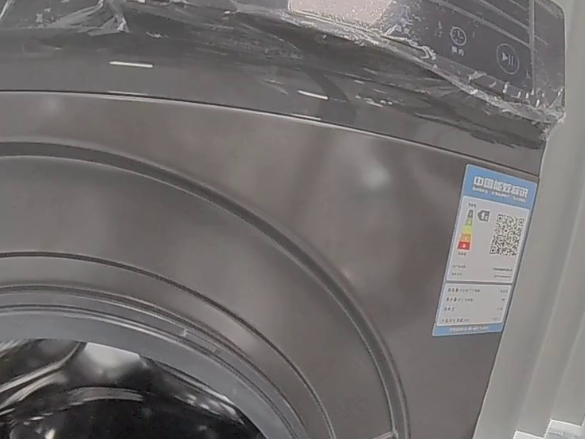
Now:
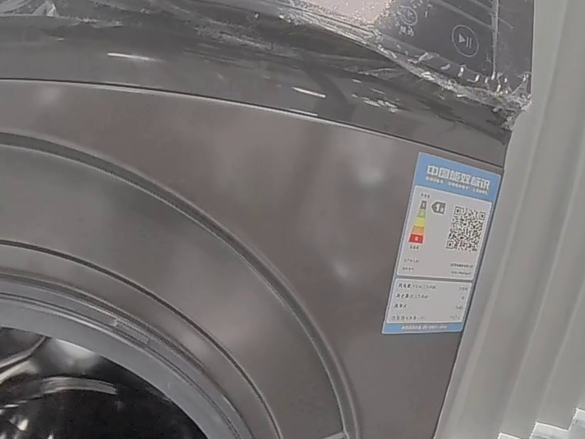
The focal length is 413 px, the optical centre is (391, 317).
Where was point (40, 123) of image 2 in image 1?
[111, 138]
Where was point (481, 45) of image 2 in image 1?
[522, 62]
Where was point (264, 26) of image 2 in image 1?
[331, 46]
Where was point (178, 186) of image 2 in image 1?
[249, 199]
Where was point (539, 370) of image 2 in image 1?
[552, 366]
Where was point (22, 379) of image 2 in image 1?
[50, 390]
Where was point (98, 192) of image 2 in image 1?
[169, 206]
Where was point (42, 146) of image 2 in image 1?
[113, 161]
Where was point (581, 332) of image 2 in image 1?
out of view
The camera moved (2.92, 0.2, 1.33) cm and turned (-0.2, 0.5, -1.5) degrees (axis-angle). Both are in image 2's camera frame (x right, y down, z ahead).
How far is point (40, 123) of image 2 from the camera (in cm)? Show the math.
Same point in image 1: (111, 138)
Lens distortion: too large to triangulate
Depth by eye ≈ 12.8 cm
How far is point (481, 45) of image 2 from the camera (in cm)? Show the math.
Same point in image 1: (522, 62)
Lens distortion: too large to triangulate
Depth by eye ≈ 20.4 cm
